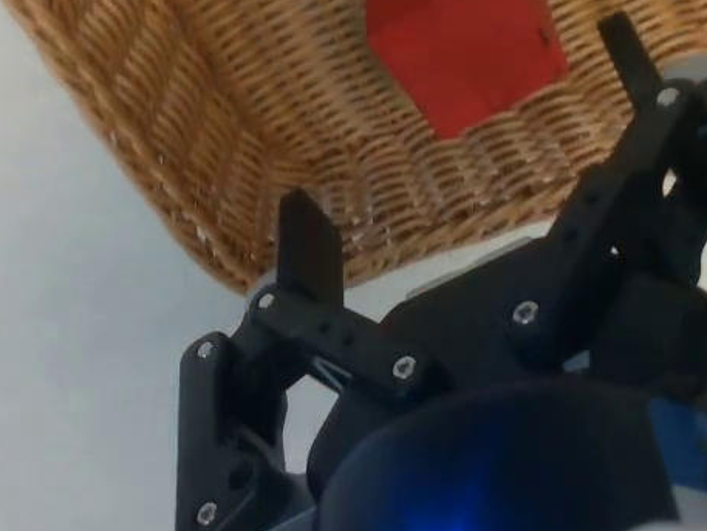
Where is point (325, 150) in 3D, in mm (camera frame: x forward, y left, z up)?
(398, 12, 49)

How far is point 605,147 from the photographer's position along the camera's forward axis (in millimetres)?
351

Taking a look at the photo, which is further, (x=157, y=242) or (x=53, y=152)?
(x=157, y=242)

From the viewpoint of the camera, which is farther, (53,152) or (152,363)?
(152,363)

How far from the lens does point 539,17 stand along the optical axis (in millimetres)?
313

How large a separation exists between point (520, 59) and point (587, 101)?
6.2cm

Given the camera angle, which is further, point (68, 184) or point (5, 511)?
point (5, 511)

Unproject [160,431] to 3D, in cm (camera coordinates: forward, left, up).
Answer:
(53.7, 11.0, -9.4)

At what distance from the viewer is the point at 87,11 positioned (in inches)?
12.67

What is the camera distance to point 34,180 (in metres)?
0.42

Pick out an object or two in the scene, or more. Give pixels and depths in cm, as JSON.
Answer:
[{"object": "wicker basket", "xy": [158, 99], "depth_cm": 34.7}, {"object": "red cube", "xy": [463, 17], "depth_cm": 30.5}]

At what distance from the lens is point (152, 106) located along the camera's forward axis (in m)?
0.34

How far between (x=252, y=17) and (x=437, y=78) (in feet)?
0.28

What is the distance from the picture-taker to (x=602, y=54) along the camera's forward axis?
36.9cm

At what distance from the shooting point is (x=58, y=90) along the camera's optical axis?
390mm

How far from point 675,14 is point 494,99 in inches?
3.57

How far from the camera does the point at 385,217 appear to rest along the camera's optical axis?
1.230ft

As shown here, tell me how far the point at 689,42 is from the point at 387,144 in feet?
0.40
